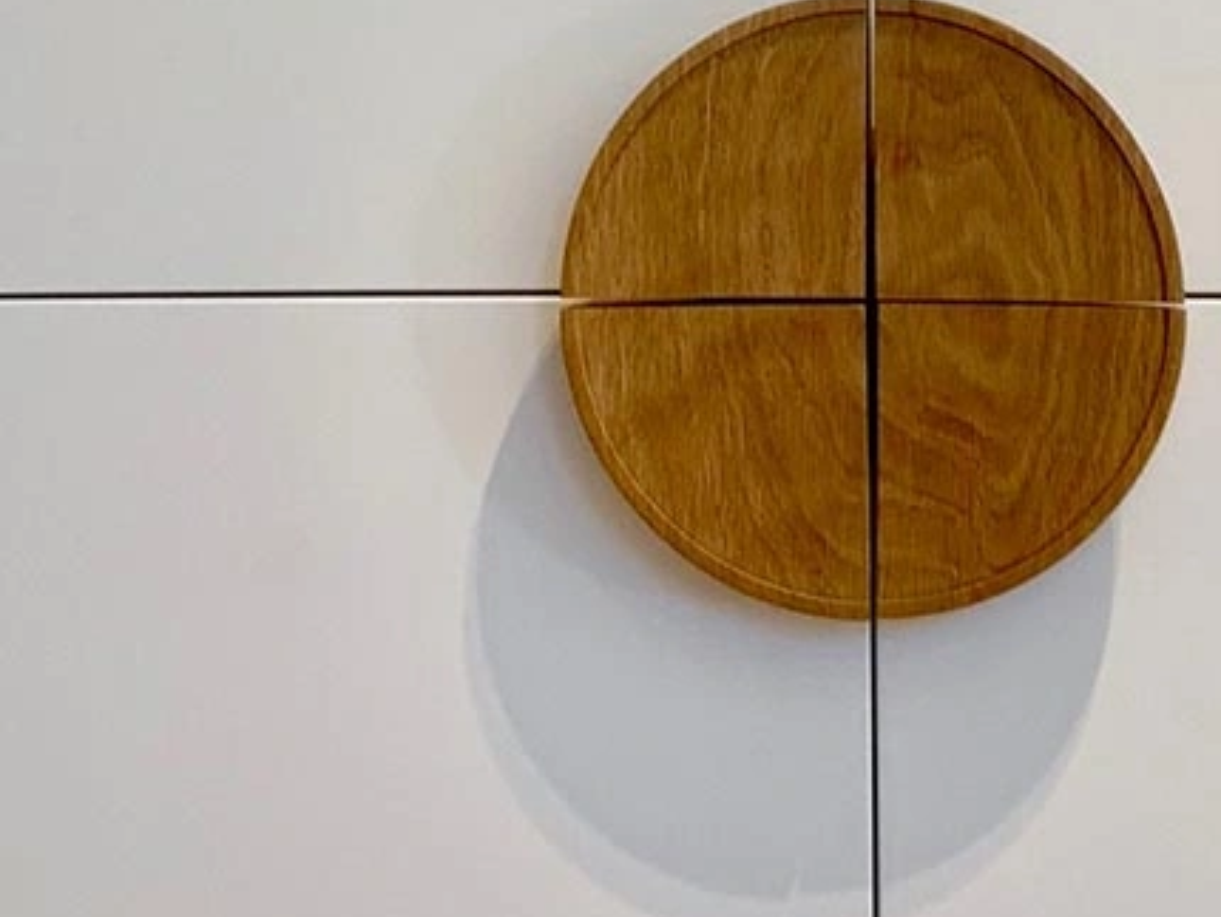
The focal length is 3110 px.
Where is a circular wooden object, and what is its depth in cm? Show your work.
Location: (893, 353)
Edges: (609, 137), (1131, 478)
Size in the image = √((1131 − 609)² + (478 − 137)²) = 624 px
Real size ≈ 16.0 cm
Depth = focal length × real size / size in the image = 3110 × 16.0 / 624 = 79.7 cm
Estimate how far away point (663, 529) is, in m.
0.792
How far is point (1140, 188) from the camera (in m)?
0.798
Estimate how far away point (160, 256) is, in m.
0.813
